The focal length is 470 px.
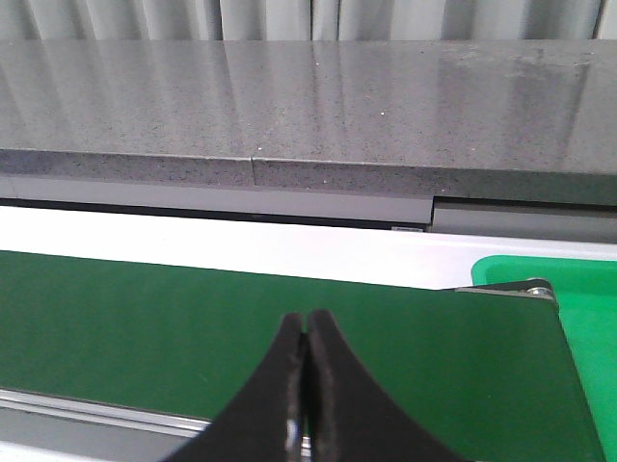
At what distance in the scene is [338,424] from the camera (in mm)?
69

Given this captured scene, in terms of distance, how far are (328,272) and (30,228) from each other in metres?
0.411

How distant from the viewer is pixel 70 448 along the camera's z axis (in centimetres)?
35.8

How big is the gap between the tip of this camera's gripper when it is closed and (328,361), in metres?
0.029

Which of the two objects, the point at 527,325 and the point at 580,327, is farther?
the point at 580,327

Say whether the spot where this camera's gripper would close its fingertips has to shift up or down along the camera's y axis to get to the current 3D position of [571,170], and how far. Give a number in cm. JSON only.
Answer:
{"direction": "up", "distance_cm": 8.6}

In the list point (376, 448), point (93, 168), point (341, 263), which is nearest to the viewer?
point (376, 448)

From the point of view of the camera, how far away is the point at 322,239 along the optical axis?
23.51 inches

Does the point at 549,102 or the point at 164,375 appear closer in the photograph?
the point at 164,375

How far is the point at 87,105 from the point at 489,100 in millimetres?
633

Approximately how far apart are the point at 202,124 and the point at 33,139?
229mm

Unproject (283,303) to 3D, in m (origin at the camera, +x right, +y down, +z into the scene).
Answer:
(-0.018, 0.070, 0.396)

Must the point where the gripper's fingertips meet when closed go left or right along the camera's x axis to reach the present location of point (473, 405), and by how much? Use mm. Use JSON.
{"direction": "right", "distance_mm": 106}

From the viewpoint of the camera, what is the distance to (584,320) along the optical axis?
0.458m

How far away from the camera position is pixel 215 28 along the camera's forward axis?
1183 millimetres

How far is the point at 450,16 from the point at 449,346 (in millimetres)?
933

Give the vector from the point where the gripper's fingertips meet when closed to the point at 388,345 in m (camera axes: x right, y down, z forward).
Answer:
(0.059, 0.062, 0.239)

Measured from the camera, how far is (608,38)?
1.029m

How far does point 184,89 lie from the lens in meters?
0.826

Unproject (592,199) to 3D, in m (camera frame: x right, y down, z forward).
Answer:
(0.319, -0.022, 0.532)

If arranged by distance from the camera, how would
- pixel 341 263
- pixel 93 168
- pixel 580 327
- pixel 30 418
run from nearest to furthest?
pixel 30 418, pixel 580 327, pixel 341 263, pixel 93 168

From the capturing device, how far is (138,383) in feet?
1.102

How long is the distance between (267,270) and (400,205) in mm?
185

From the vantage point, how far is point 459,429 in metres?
0.296

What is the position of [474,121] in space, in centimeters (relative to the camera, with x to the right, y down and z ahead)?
(23.2, -13.4, 65.4)

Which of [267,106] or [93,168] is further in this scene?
[267,106]

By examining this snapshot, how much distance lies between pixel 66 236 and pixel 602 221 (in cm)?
66.3
